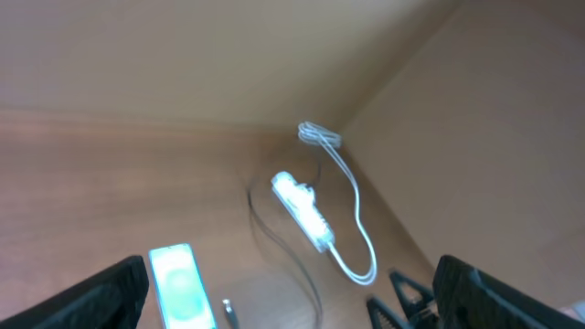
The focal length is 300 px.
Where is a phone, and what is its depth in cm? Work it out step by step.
Pixel: (181, 296)
Endpoints: (158, 296), (202, 284)
Size in the image = √((202 − 158)² + (296 − 284)²) = 46 px
Real size ≈ 6.7 cm
Depth = focal length × real size ÷ size in the image = 300 × 6.7 ÷ 46 = 43.7 cm
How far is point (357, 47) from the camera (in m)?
0.818
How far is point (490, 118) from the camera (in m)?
0.805
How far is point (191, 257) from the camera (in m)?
0.502
